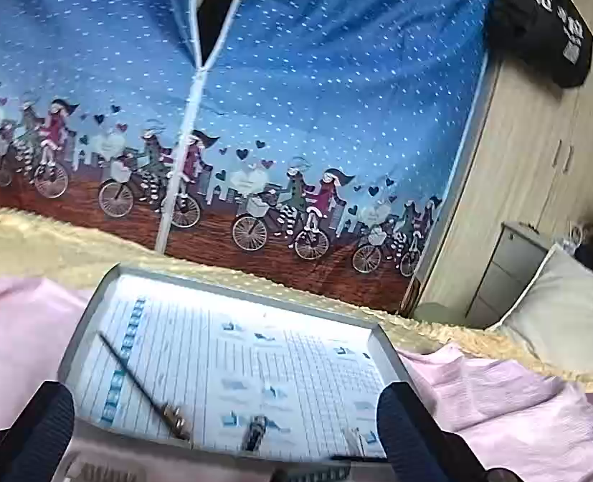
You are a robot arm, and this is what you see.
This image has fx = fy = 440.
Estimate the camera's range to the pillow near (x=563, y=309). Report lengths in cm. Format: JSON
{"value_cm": 87.6}
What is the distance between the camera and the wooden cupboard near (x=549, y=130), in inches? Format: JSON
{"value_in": 50.1}
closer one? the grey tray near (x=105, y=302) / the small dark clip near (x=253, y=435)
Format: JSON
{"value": "small dark clip"}
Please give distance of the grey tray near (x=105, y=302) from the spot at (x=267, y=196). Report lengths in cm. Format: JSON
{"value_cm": 72.5}
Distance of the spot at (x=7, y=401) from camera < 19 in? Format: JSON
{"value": true}
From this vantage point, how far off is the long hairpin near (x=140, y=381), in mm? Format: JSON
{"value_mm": 366}
